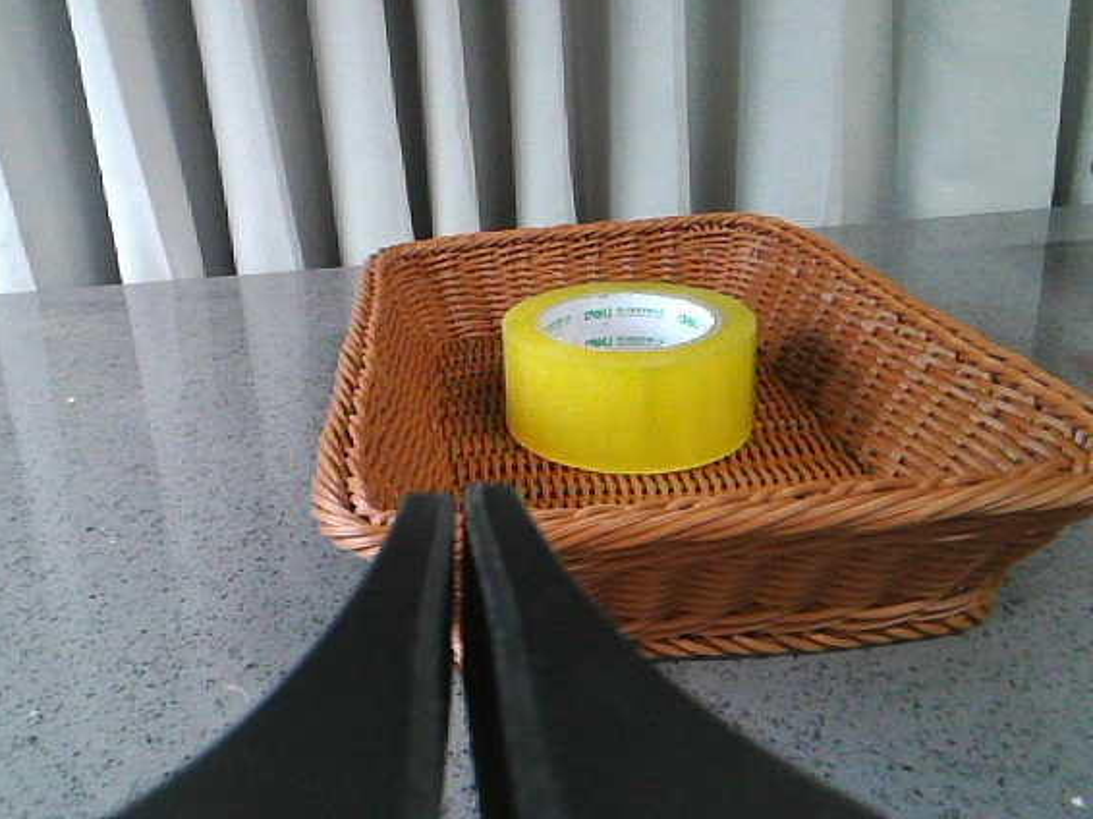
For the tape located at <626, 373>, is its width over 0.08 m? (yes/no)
Yes.

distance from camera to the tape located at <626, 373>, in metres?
The depth of the tape located at <626, 373> is 0.38 m.

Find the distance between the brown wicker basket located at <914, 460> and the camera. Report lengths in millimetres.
Along the camera's viewing axis, the brown wicker basket located at <914, 460> is 364 mm out.

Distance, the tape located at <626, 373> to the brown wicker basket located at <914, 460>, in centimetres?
The vector from the tape located at <626, 373> to the brown wicker basket located at <914, 460> has a length of 11 cm.

